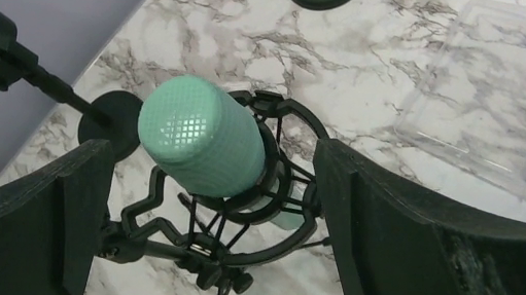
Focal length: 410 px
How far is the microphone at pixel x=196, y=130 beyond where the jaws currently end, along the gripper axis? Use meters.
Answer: 0.005m
